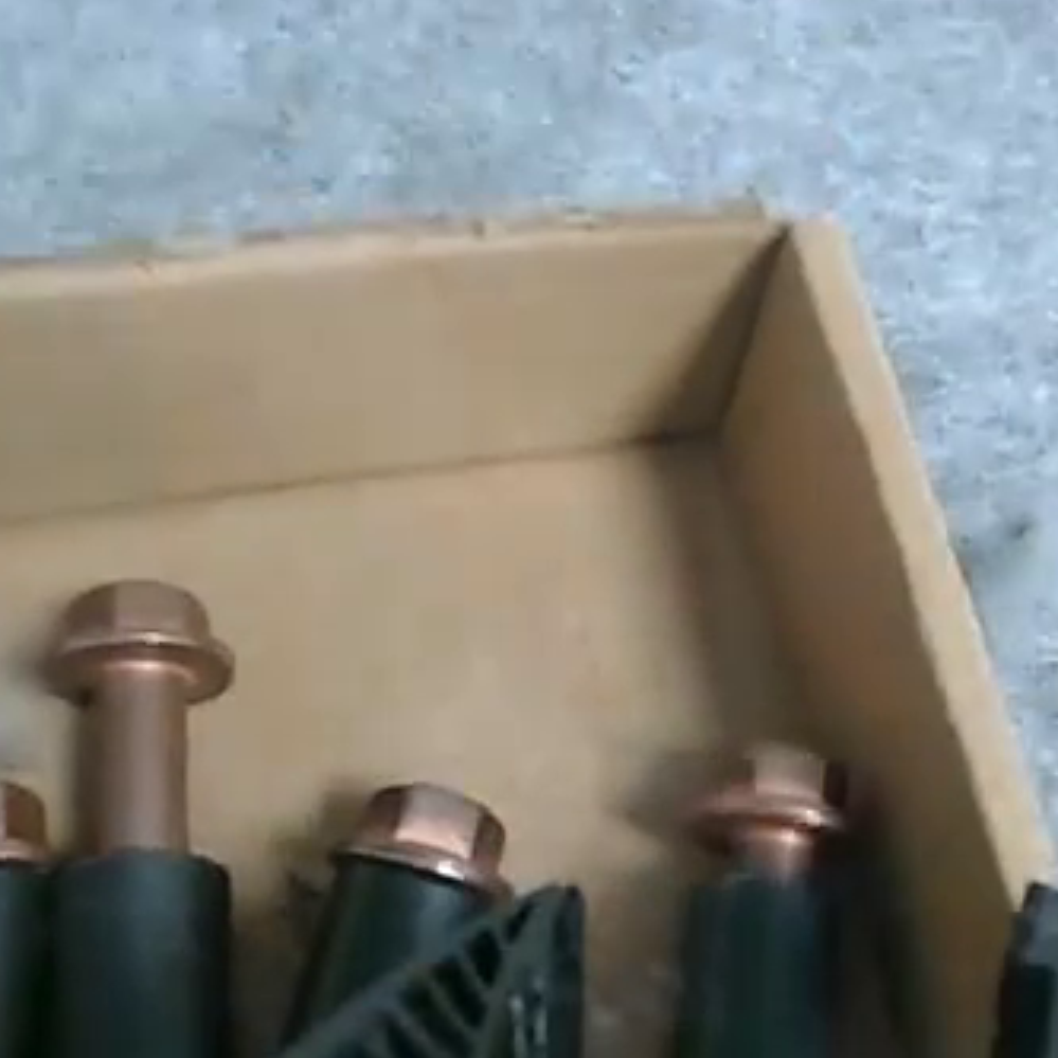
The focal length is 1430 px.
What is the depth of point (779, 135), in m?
0.235
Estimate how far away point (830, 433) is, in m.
0.167
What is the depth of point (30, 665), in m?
0.178
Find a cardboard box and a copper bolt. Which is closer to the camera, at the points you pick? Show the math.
Cardboard box: pixel (551, 513), depth ≈ 19.5 cm
Copper bolt: pixel (135, 656), depth ≈ 16.6 cm
Comparison: 16.6 < 19.5
Closer: copper bolt
